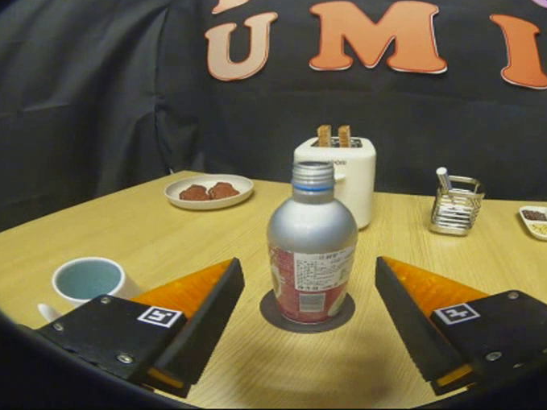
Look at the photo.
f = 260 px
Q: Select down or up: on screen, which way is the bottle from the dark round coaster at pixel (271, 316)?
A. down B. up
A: B
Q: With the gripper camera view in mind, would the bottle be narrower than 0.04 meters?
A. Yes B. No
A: B
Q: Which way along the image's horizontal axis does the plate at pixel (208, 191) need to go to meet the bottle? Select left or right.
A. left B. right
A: B
